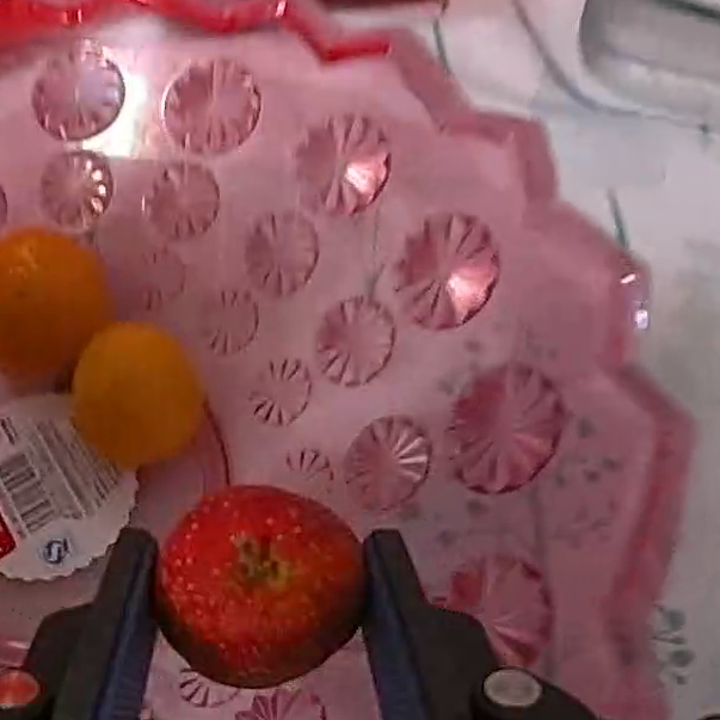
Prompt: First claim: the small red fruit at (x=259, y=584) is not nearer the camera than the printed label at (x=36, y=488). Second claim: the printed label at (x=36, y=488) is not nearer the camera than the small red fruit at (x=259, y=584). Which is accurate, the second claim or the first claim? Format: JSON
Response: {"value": "the second claim"}

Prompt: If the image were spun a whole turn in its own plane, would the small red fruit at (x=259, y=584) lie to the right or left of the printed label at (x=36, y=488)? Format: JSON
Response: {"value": "right"}

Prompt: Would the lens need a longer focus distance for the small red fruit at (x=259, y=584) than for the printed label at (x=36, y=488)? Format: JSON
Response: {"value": "no"}

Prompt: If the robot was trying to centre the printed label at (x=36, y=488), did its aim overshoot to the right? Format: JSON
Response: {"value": "yes"}

